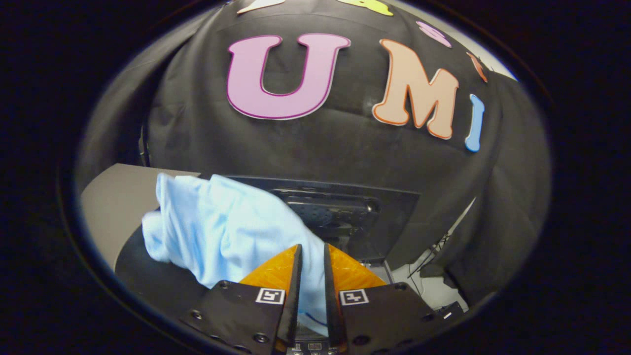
Measured from the camera, pixel (441, 106) is 0.312 meters away.
Out of pixel (425, 159) and pixel (406, 96), closest to the camera is pixel (406, 96).
The Euclidean distance from pixel (441, 106) to pixel (285, 107) measures 0.437 meters.
From the viewpoint of this photo, pixel (332, 72) is 0.276 meters away.
In camera coordinates, pixel (285, 107) has a depth of 0.333 meters.
